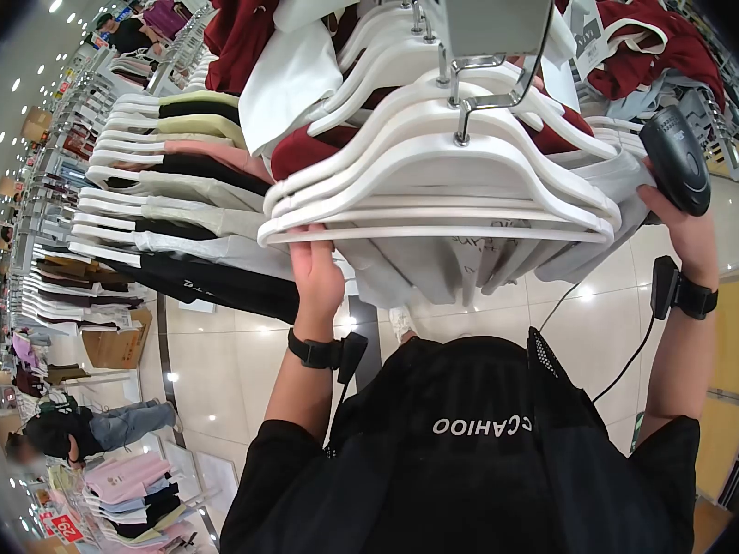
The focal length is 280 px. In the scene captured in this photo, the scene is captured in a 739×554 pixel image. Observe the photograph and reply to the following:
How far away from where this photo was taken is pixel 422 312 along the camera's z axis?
1370 mm

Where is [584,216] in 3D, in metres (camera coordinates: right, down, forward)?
(0.174, -0.051, 0.179)

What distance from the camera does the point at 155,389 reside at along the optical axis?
161.1 cm

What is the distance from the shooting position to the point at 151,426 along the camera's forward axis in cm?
133.7

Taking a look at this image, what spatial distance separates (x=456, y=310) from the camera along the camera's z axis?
1.40 m

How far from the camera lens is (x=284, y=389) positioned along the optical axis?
349mm

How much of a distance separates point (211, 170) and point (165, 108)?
0.15 meters

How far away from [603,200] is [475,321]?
4.196 feet

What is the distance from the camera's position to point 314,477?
0.22 meters

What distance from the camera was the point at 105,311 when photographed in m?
0.85

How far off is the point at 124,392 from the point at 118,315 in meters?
1.44

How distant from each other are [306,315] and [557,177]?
0.30 metres

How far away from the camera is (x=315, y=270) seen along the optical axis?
0.32 meters

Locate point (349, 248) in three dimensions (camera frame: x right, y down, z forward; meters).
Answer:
(-0.025, -0.037, 0.370)

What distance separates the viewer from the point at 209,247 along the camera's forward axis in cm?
30.8

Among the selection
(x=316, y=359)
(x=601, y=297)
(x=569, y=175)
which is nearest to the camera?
(x=569, y=175)

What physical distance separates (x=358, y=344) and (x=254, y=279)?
6.76 inches

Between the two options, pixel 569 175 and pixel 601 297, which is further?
pixel 601 297

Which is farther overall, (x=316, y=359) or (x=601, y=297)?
(x=601, y=297)

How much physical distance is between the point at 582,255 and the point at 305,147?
41.9 cm

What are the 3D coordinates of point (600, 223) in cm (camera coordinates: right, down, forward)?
(20.5, -4.9, 18.7)

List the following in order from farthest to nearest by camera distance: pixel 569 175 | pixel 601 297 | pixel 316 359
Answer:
pixel 601 297 → pixel 316 359 → pixel 569 175
